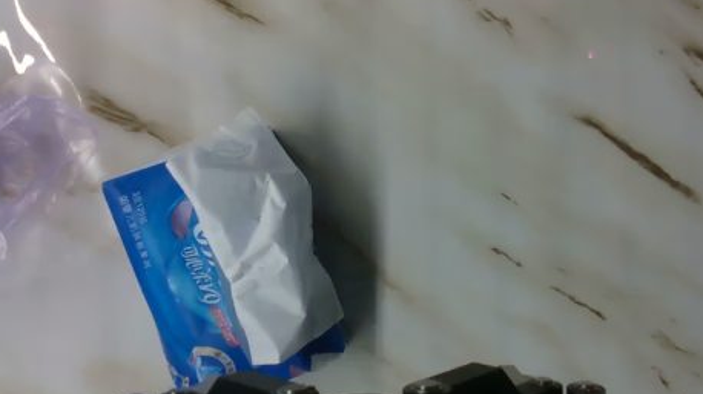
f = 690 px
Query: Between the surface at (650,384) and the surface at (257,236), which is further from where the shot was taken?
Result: The surface at (650,384)
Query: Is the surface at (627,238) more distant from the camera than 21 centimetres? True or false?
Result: True
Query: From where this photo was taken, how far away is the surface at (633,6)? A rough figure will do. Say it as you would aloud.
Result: Forty-two centimetres
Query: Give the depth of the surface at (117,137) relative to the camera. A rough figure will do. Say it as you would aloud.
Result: Forty-two centimetres
